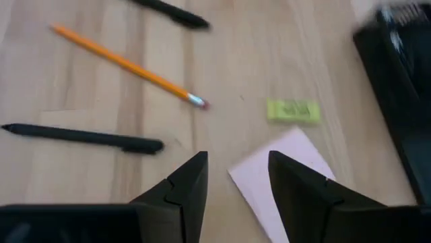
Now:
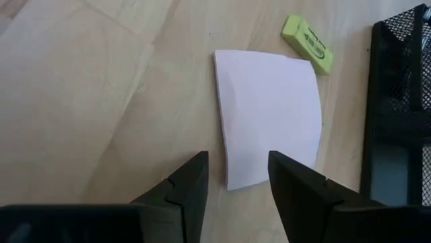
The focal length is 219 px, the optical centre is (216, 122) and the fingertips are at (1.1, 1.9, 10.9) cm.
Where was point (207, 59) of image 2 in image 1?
[227, 177]
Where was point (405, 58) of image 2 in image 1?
[392, 55]
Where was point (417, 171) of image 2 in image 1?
out of view
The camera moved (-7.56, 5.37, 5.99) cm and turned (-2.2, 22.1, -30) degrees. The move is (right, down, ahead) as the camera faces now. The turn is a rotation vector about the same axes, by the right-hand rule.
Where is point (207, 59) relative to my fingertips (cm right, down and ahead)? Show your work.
Match in image 1: (227, 177)
Lens distortion: small
Without the rotation = (227, 177) rotated by (2.2, -22.1, 30) degrees = (114, 148)
Disparity in x = 114 − 207 = -93 px
Pixels from centre = 114 − 216 = -102 px
Depth = (focal length × move right − pixels from centre × move ahead) / disparity = (219 × (-7.56) − (-102) × 5.99) / (-93) = (-1655.64 − (-610.98)) / (-93) = -1044.66 / (-93) = 11.2 cm
Right of the camera = (x − centre x) × depth / focal length = (207 − 216) × 11.2 / 219 = -0.5 cm
Down from the camera = (y − centre y) × depth / focal length = (59 − 122) × 11.2 / 219 = -3.2 cm
Offset = (right, down, depth) − fingertips = (-0.5, -3.2, 11.2) − (1.1, 1.9, 10.9) = (-1.6, -5.1, 0.3) cm
Between the fingers? no
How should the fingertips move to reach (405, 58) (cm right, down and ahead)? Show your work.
Match in image 1: (392, 55)
Lens distortion: small
Without the rotation = (392, 55) rotated by (2.2, -22.1, 30) degrees = (294, 120)
Disparity in x = 294 − 405 = -111 px
Pixels from centre = 294 − 216 = 78 px
Depth = (focal length × move right − pixels from centre × move ahead) / disparity = (219 × (-7.56) − 78 × 5.99) / (-111) = (-1655.64 − 467.22) / (-111) = -2122.86 / (-111) = 19.1 cm
Right of the camera ≈ 16.7 cm
Down from the camera ≈ -5.7 cm
Offset = (right, down, depth) − fingertips = (16.7, -5.7, 19.1) − (1.1, 1.9, 10.9) = (15.6, -7.6, 8.2) cm
Between the fingers? no
